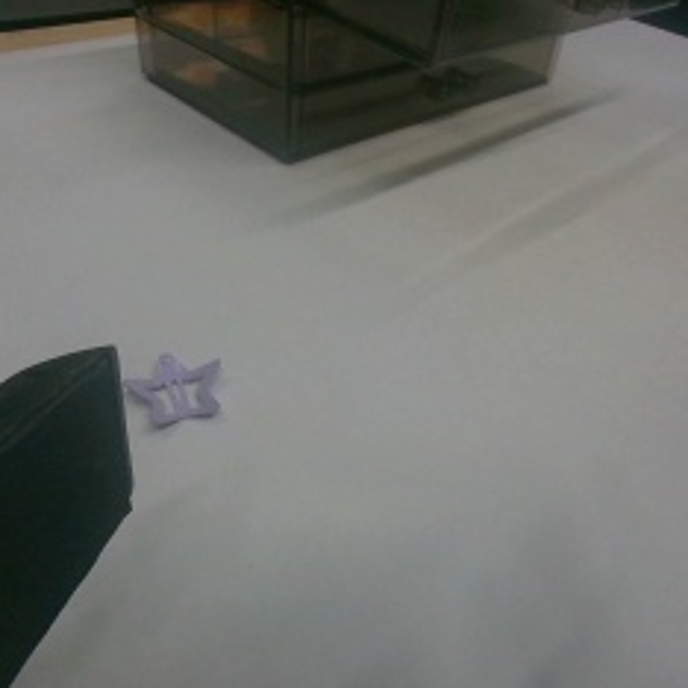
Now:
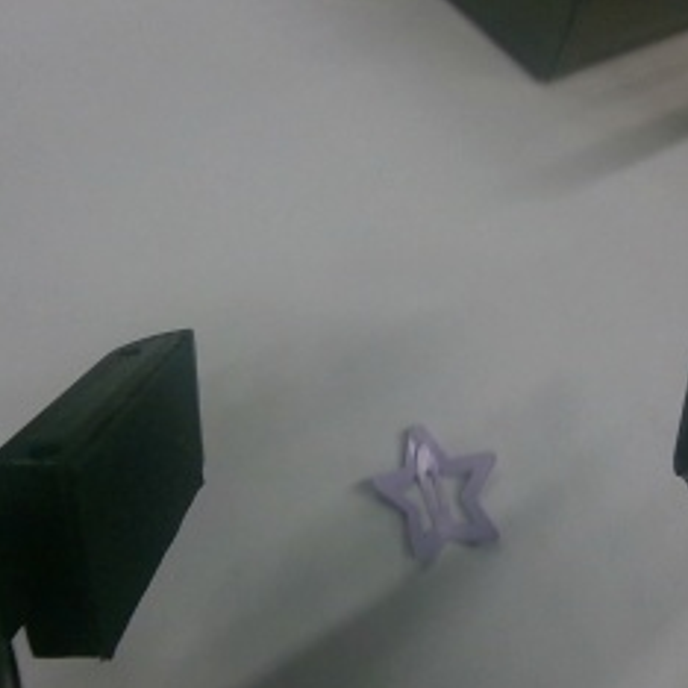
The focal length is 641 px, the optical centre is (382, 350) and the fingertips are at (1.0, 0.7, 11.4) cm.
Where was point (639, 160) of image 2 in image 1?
[355, 202]
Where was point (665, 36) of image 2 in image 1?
[384, 133]
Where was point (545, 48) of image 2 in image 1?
[282, 141]
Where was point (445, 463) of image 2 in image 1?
[186, 373]
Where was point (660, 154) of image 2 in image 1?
[370, 199]
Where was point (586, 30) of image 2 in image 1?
[308, 125]
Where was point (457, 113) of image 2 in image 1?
[218, 186]
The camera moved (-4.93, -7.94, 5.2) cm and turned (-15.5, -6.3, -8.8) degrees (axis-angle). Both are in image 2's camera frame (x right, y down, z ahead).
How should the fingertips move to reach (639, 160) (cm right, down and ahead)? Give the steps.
Match in image 1: (355, 202)
Lens distortion: small
With the camera's turn undone = (355, 202) rotated by (15.5, 6.3, 8.8) degrees = (467, 5)
Parallax in x = 467 - 639 = -172 px
Pixels from centre = 467 - 382 = 85 px
Depth = (focal length * move right - pixels from centre * move ahead) / parallax = (641 * (-4.93) - 85 * 5.2) / (-172) = (-3160.13 - 442) / (-172) = -3602.13 / (-172) = 20.9 cm
Right of the camera = (x - centre x) * depth / focal length = (639 - 382) * 20.9 / 641 = 8.4 cm
Down from the camera = (y - centre y) * depth / focal length = (160 - 350) * 20.9 / 641 = -6.2 cm
From the fingertips = (right, down, depth) - fingertips = (8.4, -6.2, 20.9) - (1.0, 0.7, 11.4) = (7.4, -6.9, 9.5) cm
Between the fingers? no
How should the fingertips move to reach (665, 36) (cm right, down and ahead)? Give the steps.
Match in image 1: (384, 133)
Lens distortion: small
With the camera's turn undone = (384, 133) rotated by (15.5, 6.3, 8.8) degrees = (514, -79)
Parallax in x = 514 - 665 = -151 px
Pixels from centre = 514 - 382 = 132 px
Depth = (focal length * move right - pixels from centre * move ahead) / parallax = (641 * (-4.93) - 132 * 5.2) / (-151) = (-3160.13 - 686.4) / (-151) = -3846.53 / (-151) = 25.5 cm
Right of the camera ~ 11.4 cm
Down from the camera ~ -12.6 cm
From the fingertips = (right, down, depth) - fingertips = (11.4, -12.6, 25.5) - (1.0, 0.7, 11.4) = (10.4, -13.3, 14.1) cm
Between the fingers? no
